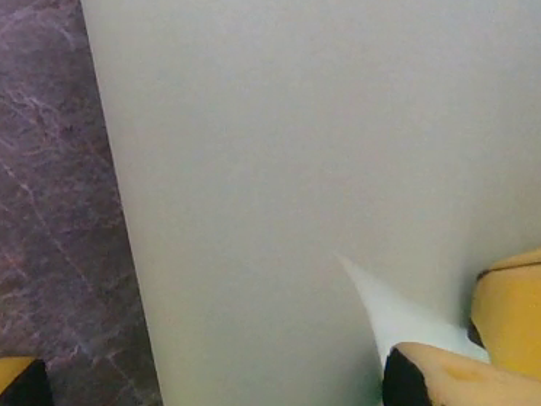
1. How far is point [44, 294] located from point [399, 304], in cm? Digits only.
6.5
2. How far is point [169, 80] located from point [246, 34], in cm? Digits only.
1.5
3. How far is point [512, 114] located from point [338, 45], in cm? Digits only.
4.0
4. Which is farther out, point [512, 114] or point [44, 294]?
point [512, 114]
